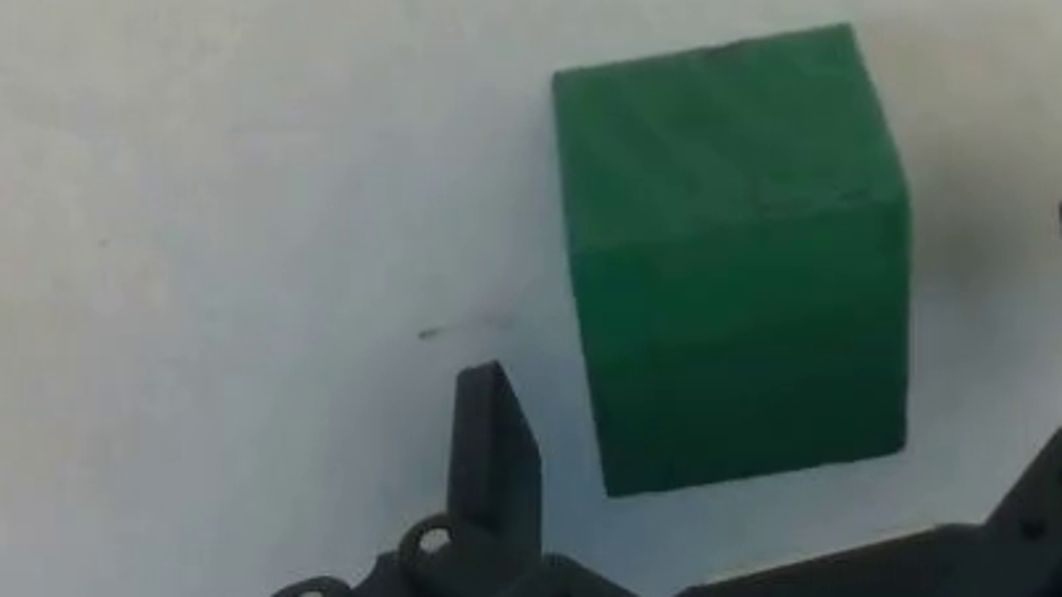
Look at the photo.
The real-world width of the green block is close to 47 mm.
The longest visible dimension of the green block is 67 mm.
